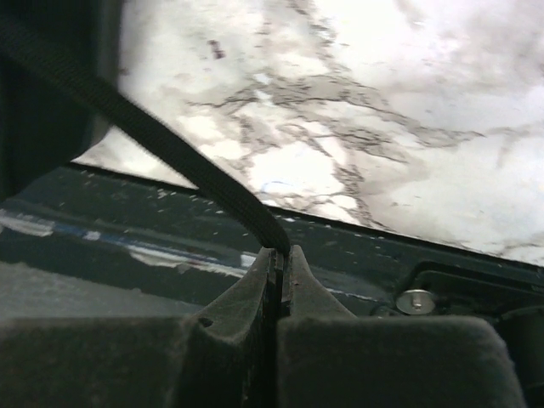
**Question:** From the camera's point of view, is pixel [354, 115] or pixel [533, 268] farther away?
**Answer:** Pixel [533, 268]

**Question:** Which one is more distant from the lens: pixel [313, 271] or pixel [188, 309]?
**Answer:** Pixel [188, 309]

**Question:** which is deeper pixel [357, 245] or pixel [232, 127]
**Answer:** Pixel [357, 245]

